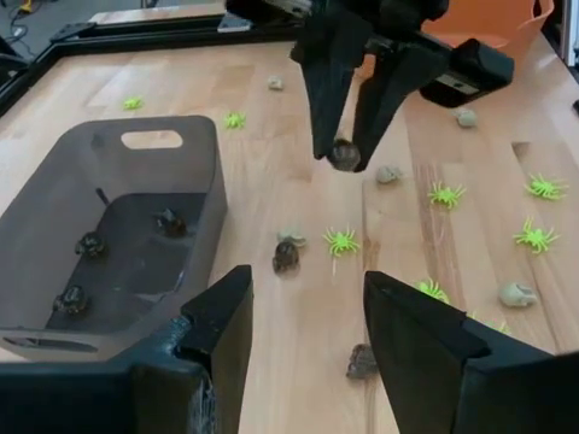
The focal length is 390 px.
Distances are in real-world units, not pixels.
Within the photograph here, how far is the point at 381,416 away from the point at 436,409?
0.189 meters

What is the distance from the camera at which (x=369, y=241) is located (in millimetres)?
324

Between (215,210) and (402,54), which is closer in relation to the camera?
(402,54)

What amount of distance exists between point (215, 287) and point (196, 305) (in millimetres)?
11

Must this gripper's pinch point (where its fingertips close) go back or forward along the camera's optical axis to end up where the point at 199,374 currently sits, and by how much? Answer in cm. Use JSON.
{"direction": "back", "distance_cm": 5.5}

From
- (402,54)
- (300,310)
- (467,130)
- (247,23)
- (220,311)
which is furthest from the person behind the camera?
(247,23)

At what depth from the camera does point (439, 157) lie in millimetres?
384

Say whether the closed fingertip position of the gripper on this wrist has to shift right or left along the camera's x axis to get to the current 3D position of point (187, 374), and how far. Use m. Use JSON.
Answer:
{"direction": "left", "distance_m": 0.018}

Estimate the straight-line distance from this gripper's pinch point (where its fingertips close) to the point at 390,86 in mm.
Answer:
170

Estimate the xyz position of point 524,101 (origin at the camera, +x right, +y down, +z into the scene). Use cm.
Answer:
(25.1, -12.4, 43.2)

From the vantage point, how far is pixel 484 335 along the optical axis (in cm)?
6.7

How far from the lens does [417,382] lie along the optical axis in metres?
0.074

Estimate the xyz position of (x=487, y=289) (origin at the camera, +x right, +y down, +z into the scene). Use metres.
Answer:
(0.141, 0.052, 0.285)

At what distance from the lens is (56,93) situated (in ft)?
1.829

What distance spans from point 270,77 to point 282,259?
304mm

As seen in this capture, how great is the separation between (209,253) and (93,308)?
10.2 cm

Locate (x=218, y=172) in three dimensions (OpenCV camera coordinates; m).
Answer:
(-0.059, -0.036, 0.320)

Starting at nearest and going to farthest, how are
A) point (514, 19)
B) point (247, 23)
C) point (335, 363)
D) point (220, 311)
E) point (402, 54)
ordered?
point (220, 311), point (402, 54), point (335, 363), point (514, 19), point (247, 23)

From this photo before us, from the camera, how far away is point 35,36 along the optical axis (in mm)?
3105

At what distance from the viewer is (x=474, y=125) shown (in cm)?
41.2

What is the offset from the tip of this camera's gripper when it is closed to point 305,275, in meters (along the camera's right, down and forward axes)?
(0.008, 0.025, 0.197)

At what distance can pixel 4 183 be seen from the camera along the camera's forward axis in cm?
42.4

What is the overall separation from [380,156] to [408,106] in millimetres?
92

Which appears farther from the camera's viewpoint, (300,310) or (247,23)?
(247,23)

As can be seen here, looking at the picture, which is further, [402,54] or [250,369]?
[250,369]

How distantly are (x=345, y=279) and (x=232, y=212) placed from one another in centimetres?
12.4

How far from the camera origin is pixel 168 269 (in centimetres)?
32.1
